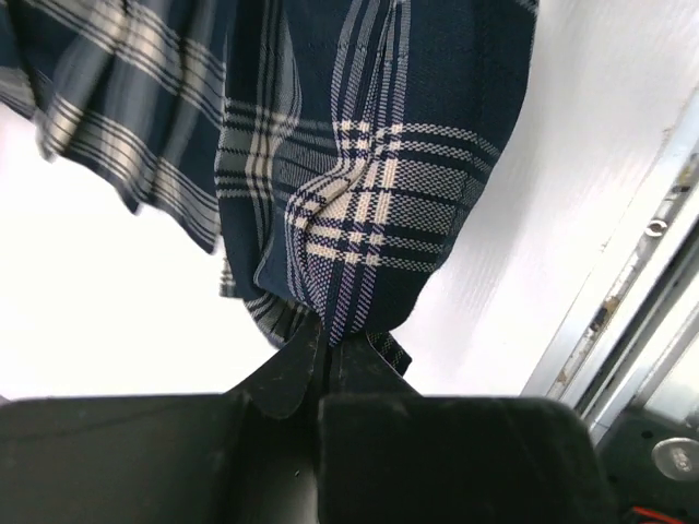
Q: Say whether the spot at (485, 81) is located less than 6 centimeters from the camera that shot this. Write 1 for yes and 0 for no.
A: 0
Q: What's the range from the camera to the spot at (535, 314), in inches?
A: 10.6
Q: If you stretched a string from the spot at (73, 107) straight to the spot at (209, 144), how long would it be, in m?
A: 0.103
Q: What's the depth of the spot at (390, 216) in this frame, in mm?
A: 116
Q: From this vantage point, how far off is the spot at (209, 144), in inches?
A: 11.6
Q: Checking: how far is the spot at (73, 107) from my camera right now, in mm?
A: 300
